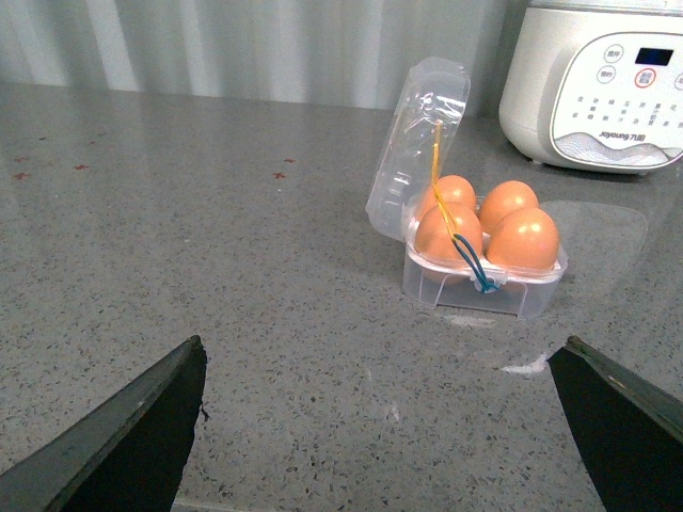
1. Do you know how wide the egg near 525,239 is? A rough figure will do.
40 millimeters.
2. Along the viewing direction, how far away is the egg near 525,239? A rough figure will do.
251 millimeters.
